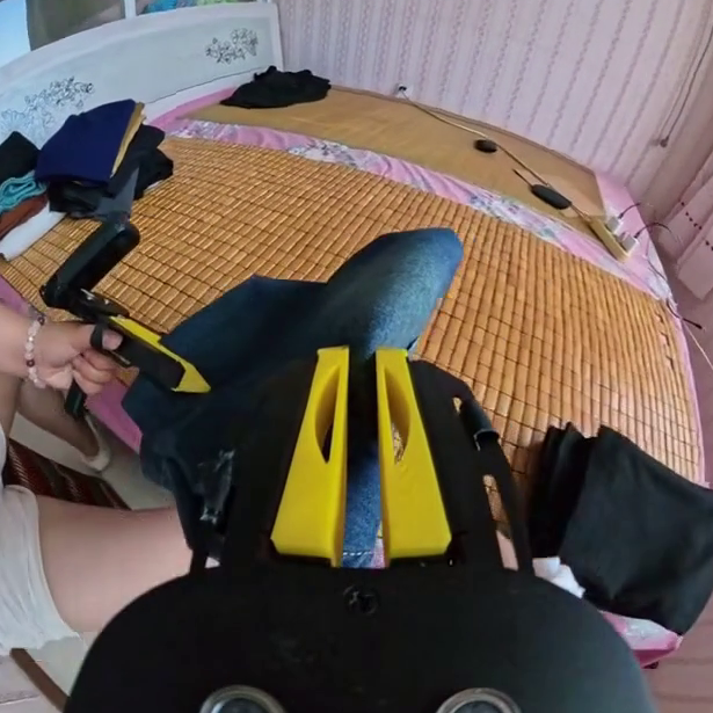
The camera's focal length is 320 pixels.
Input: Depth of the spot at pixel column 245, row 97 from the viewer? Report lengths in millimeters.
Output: 1392 mm
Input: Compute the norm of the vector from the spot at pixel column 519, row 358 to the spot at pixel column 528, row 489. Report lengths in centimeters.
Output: 26.6 cm
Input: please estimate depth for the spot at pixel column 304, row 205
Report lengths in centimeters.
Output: 84.6 cm
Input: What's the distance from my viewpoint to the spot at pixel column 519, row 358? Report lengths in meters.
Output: 0.611 m
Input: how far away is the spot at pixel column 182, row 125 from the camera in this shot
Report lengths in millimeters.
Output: 1211 mm
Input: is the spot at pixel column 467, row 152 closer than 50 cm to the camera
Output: Nope
